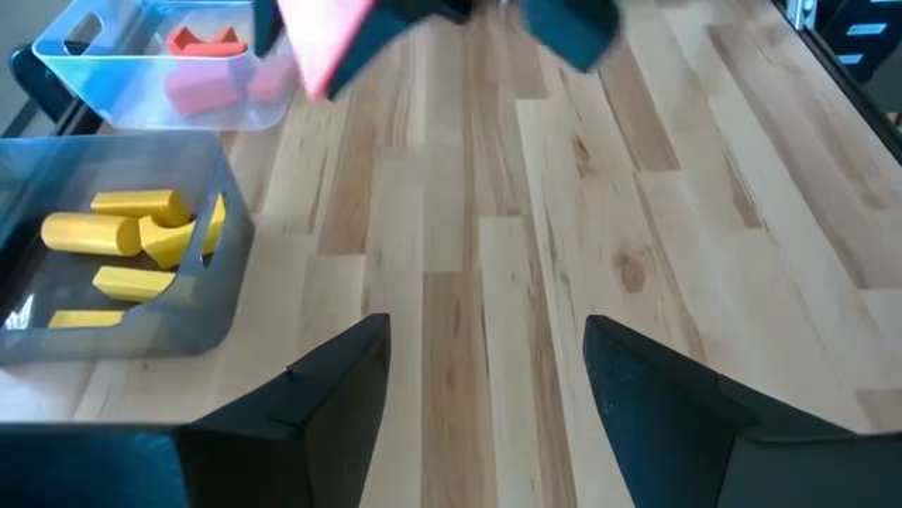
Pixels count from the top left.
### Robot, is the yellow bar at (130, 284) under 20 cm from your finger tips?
nope

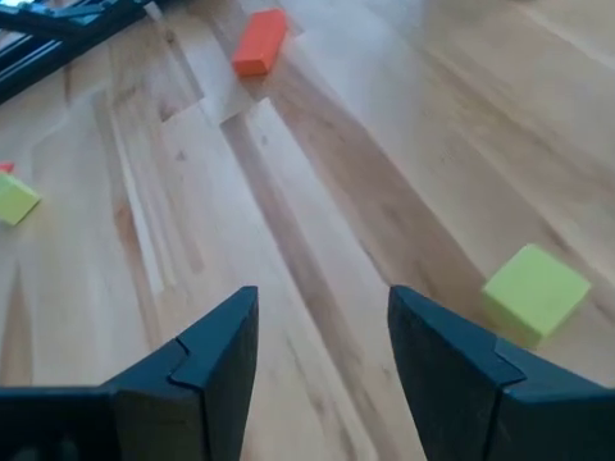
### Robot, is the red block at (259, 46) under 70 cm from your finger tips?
yep

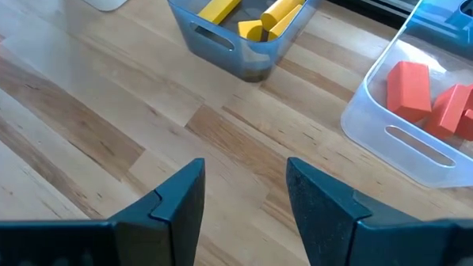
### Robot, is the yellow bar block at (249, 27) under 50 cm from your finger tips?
yep

